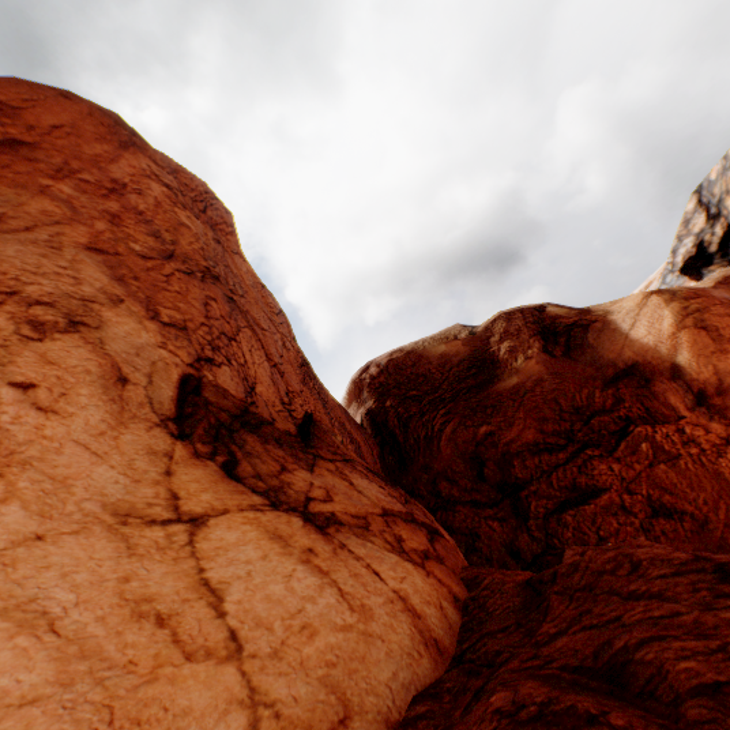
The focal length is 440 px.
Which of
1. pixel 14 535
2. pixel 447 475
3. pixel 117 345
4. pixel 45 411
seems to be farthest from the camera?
pixel 447 475

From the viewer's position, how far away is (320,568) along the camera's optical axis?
4903 millimetres

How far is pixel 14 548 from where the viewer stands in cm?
363

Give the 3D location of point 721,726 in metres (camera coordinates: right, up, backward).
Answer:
(1.81, -1.84, -2.09)

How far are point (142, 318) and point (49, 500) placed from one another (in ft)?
11.3

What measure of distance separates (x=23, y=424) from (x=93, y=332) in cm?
177

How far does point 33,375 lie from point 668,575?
6.57m

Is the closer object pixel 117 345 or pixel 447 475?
pixel 117 345

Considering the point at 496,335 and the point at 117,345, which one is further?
the point at 496,335

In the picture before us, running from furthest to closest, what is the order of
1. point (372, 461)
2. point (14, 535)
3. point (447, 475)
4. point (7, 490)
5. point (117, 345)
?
point (447, 475) → point (372, 461) → point (117, 345) → point (7, 490) → point (14, 535)

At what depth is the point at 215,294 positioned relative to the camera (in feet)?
30.4

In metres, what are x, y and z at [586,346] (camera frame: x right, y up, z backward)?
(8.51, 0.65, -16.77)

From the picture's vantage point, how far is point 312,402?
11537mm

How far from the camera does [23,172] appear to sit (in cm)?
794

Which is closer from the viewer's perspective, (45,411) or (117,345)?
(45,411)

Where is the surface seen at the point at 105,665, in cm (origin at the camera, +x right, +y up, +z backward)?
(-195, -226, -315)

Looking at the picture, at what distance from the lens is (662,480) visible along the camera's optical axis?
13.2 meters

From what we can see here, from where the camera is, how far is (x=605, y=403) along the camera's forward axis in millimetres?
14665

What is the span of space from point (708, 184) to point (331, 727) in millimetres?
35197

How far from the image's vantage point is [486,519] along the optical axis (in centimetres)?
1510

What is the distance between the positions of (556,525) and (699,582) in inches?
482

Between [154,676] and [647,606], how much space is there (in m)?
3.81

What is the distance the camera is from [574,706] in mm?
2281
